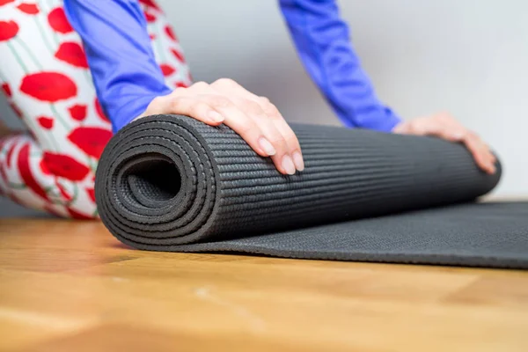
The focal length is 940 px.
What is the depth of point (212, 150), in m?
1.002
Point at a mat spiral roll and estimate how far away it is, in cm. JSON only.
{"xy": [254, 196], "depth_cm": 103.5}
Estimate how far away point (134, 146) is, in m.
1.045
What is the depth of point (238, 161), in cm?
102.3
